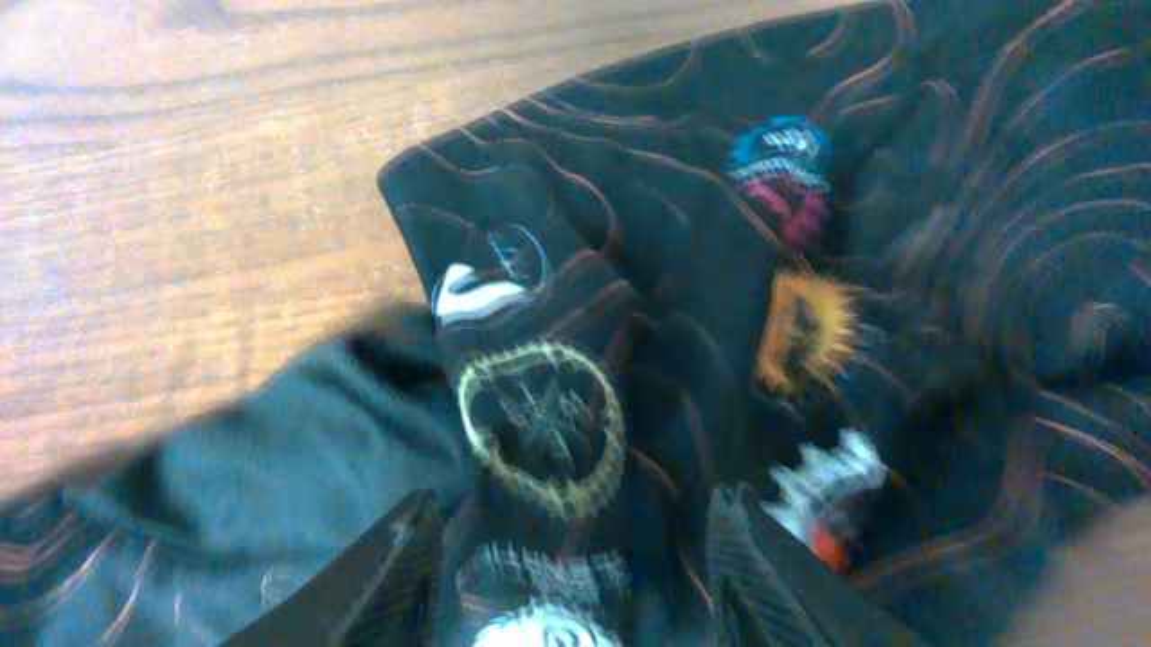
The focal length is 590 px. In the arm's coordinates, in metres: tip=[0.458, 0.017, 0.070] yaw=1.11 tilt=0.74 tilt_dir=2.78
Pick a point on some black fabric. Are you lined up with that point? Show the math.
Black fabric: at (885, 150)
Going straight down, the gripper lands at: (594, 522)
Offset right in the image ~ 0.099 m
Offset up in the image ~ 0.120 m
Image right, in the arm's axes = (cos(yaw), sin(yaw)) = (cos(1.11), sin(1.11)) = (0.445, 0.896)
Image up, in the arm's axes = (-sin(yaw), cos(yaw)) = (-0.896, 0.445)
Move = offset right * image right + offset up * image up = 0.099 * (0.445, 0.896) + 0.120 * (-0.896, 0.445) = (-0.063, 0.142) m
Goal = tip + move = (0.458, 0.017) + (-0.063, 0.142) = (0.395, 0.159) m
Length of the move = sqrt((-0.063)**2 + 0.142**2) = 0.155 m
Lined up (within 0.02 m)? 0.155 >= 0.02, so no
